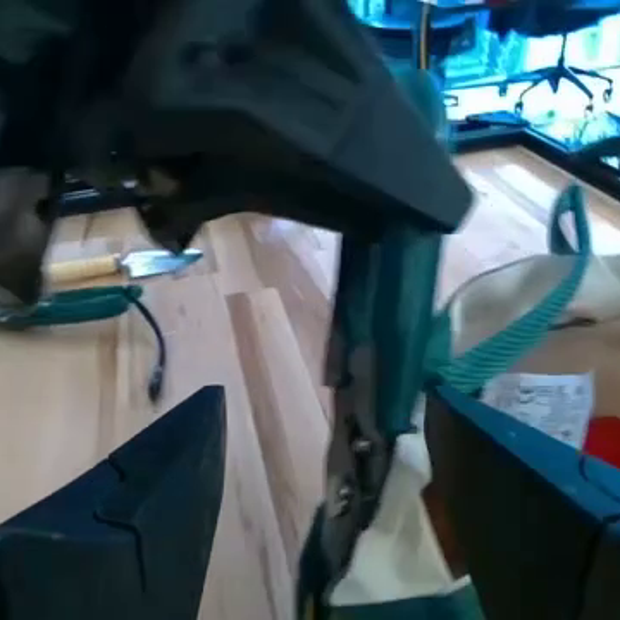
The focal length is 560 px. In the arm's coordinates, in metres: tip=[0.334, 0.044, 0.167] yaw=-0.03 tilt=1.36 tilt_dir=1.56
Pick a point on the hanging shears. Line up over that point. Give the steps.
Hanging shears: pixel (367, 396)
Going straight down, the gripper lands: below the picture
Offset right in the picture ≈ 0.008 m
Offset up in the picture ≈ 0.024 m
Picture right, in the arm's axes = (cos(yaw), sin(yaw)) = (cos(-0.03), sin(-0.03)) = (1.000, -0.030)
Picture up, in the arm's axes = (-sin(yaw), cos(yaw)) = (0.030, 1.000)
Move = offset right * picture right + offset up * picture up = 0.008 * (1.000, -0.030) + 0.024 * (0.030, 1.000) = (0.009, 0.024) m
New position = tip + move = (0.334, 0.044) + (0.009, 0.024) = (0.343, 0.068) m
Distance to move = sqrt(0.009^2 + 0.024^2) = 0.026 m
Lined up to begin with (within 0.02 m)? 0.026 >= 0.02, so no
